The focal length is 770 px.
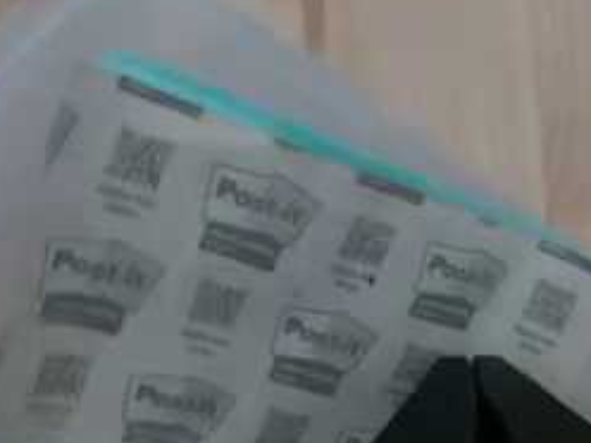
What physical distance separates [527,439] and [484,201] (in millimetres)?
83

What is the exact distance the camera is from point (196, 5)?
0.566ft

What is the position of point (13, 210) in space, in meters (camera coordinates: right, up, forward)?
(-0.054, 0.002, 0.158)

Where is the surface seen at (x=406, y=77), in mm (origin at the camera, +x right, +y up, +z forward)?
(24, 31, 164)

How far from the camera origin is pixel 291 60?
0.167 m

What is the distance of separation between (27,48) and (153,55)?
0.026 meters

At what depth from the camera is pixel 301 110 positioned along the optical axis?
0.532 ft

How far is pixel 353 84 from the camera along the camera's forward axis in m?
0.164

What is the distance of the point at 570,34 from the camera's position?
0.165 meters

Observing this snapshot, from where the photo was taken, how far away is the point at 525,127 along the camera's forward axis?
158 millimetres

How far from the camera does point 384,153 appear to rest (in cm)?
15.7

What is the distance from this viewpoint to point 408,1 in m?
0.171

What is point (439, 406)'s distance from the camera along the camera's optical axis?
8.5 centimetres

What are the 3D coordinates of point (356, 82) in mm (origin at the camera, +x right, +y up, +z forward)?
(13, 29, 164)
